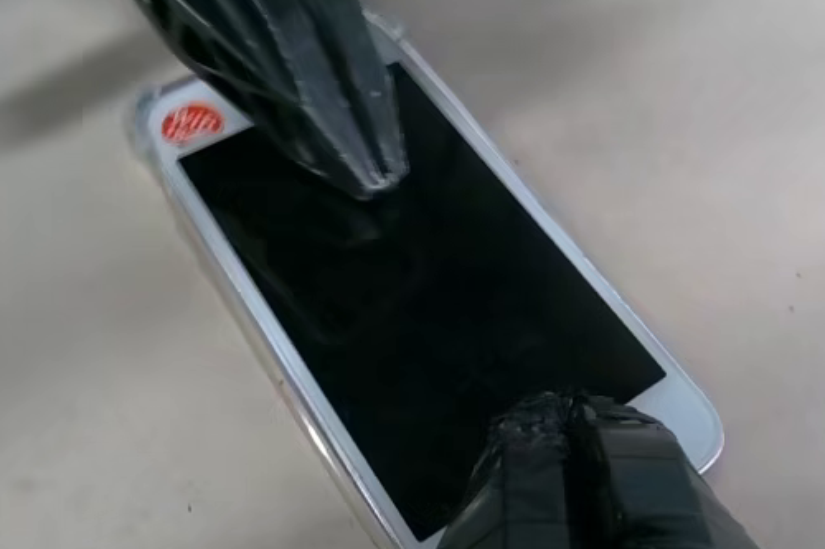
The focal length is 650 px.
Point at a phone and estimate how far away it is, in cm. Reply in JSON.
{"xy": [393, 399], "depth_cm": 11.1}
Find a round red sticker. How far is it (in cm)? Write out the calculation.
Position in the image: (195, 119)
Endpoints: (162, 132), (220, 112)
Span in pixels = √((220 − 162)² + (132 − 112)²) = 61 px
Physical span ≈ 1.2 cm
Distance from the camera = focal length × physical span ÷ span in pixels = 650 × 1.2 ÷ 61 = 12.8 cm
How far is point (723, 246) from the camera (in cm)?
13.1
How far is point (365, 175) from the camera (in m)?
0.118
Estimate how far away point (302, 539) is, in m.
0.107
